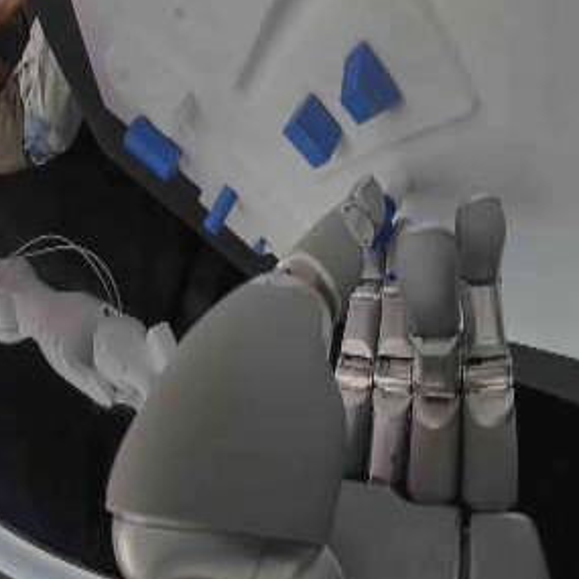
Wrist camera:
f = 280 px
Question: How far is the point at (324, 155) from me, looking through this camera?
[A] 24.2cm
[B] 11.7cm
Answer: B

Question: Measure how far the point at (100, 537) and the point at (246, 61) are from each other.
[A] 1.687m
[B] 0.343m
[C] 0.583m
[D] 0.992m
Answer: A

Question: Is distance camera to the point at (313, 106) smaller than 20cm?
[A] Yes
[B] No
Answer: A

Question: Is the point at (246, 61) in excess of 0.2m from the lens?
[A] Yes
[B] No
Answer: B

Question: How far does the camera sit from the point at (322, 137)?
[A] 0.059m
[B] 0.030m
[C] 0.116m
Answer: C

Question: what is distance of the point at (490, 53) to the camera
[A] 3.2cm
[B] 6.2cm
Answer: B

